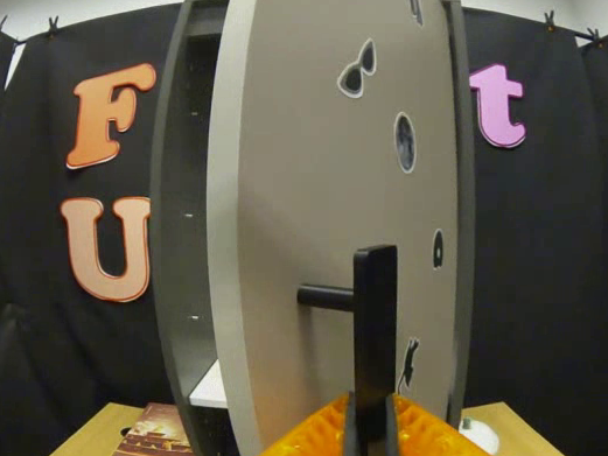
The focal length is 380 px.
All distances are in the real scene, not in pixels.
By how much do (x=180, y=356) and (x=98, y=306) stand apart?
55.9 cm

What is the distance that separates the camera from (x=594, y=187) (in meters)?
0.86

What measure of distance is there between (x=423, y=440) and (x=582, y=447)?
138.5cm

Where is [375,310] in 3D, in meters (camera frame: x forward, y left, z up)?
(0.137, -0.026, -0.036)

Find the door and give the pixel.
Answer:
[308, 184]

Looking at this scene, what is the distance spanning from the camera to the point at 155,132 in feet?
1.43

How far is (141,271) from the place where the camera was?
0.87 metres

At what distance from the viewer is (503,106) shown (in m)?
0.89

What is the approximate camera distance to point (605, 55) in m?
0.79

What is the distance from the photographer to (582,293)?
0.87 meters

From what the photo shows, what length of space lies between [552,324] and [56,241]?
4.718 ft

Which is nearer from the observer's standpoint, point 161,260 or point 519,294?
point 161,260

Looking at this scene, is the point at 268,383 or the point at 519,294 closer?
the point at 268,383

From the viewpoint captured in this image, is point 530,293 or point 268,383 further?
point 530,293

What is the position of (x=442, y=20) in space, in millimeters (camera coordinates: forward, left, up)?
(399, -170, 316)

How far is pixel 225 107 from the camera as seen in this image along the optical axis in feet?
0.42

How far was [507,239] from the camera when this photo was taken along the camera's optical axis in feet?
2.93

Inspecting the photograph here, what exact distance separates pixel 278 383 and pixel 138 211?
828 millimetres
